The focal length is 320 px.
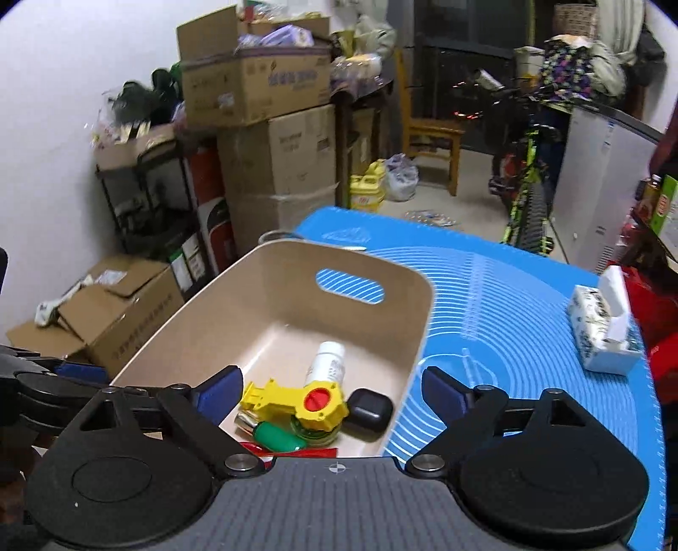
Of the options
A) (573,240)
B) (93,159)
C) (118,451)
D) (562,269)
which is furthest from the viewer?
(573,240)

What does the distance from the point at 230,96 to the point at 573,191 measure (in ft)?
5.53

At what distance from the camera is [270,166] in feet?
3.05

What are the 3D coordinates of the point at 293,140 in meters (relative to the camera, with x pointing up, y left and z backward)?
(0.529, 0.147, -0.962)

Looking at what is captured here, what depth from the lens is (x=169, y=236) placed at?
1.00 metres

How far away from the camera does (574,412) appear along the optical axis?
7.0cm

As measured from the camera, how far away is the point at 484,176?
224.7 centimetres

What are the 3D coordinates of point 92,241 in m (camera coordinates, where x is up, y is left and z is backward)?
(0.226, 0.967, -0.961)

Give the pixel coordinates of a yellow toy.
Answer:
(293, 401)

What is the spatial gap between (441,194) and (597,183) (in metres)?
1.06

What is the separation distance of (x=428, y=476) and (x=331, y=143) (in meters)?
1.29

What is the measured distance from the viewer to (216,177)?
1070 mm

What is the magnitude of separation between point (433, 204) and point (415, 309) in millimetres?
1673

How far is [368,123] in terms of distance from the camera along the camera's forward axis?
5.060 ft

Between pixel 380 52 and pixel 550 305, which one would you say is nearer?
pixel 550 305

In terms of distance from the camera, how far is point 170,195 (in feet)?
3.51

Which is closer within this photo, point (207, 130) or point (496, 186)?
point (207, 130)

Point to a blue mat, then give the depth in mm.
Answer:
[509, 305], 447 mm

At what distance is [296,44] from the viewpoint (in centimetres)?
78.9
